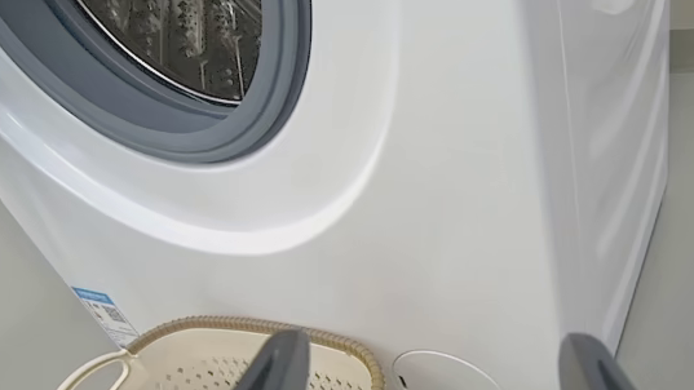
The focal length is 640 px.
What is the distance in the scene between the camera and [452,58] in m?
0.34

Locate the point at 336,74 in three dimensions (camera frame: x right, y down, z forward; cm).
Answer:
(-0.5, -7.3, 40.3)

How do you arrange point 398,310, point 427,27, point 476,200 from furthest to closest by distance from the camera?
point 398,310 → point 476,200 → point 427,27

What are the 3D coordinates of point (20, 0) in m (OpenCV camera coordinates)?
(-0.252, -0.150, 0.539)

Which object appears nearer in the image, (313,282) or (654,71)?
(313,282)

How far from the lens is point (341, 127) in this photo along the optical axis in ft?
1.39

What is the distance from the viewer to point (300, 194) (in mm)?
484

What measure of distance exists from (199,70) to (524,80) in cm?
33.6

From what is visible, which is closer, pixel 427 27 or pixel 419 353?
pixel 427 27

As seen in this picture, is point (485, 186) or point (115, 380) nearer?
point (485, 186)

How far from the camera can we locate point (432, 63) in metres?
0.35

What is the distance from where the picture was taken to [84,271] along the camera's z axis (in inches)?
27.96

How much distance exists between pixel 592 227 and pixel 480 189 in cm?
13.2

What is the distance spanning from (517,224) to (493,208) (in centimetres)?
1.8

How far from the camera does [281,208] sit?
0.50 m

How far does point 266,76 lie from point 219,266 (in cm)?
20.6

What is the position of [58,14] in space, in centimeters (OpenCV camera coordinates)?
(-23.2, -14.6, 56.3)

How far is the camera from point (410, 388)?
1.793ft

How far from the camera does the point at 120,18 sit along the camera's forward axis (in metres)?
0.59

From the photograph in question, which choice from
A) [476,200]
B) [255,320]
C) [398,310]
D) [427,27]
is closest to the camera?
[427,27]

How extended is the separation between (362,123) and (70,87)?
0.27m

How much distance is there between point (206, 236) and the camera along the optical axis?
56.6 centimetres

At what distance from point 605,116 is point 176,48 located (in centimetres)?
36.9
